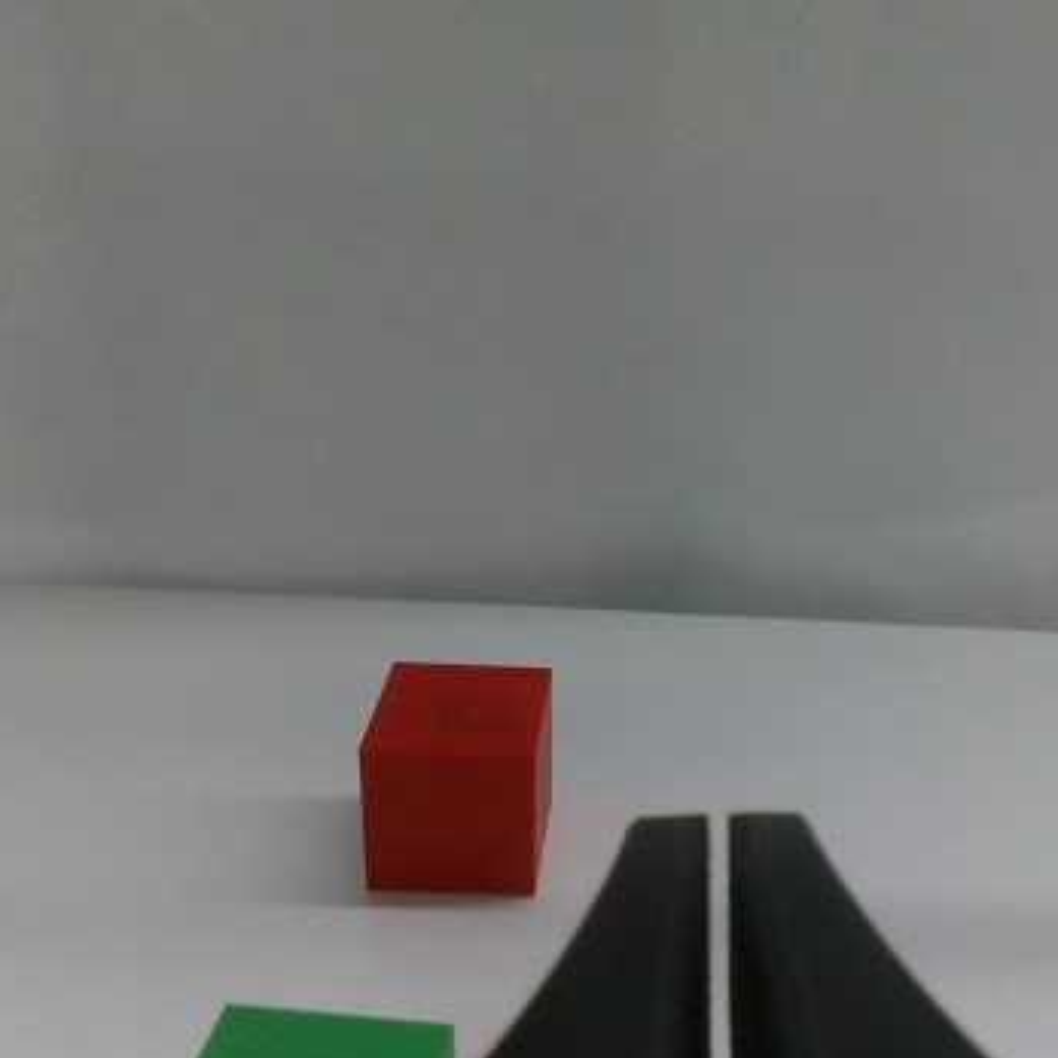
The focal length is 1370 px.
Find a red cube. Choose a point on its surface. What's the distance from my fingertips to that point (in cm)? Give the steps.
Where the fingertips would meet: pixel (738, 927), depth ≈ 11.9 cm
Red cube: pixel (461, 727), depth ≈ 40.1 cm
Ahead = object depth − fingertip depth = 40.1 − 11.9 = 28.2 cm
Right of the fingertips ≈ -6.3 cm
Down from the fingertips ≈ 1.8 cm
Distance = √(ahead² + right² + down²) = √(28.2² + (-6.3)² + 1.8²) = 29.0 cm
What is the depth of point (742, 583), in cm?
60.4
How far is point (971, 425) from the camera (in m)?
0.577
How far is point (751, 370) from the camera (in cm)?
56.0
